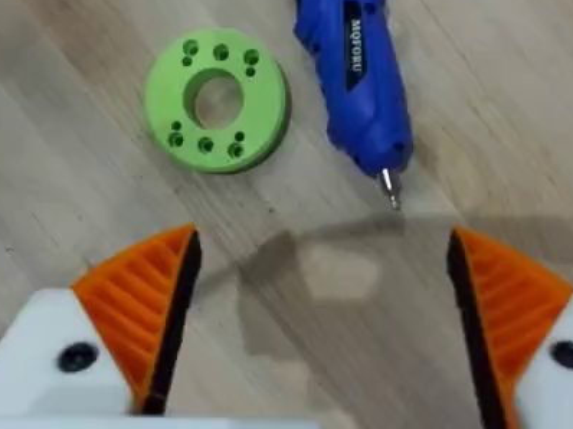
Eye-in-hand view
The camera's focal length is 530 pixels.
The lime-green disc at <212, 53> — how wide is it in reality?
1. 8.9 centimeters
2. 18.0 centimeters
1.
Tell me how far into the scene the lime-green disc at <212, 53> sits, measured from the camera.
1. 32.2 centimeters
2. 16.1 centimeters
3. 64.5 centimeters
1.
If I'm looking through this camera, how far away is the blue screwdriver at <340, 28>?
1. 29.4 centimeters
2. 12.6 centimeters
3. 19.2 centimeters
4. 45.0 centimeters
1.
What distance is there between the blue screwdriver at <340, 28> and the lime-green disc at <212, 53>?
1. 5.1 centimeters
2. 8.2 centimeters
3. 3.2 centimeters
2.
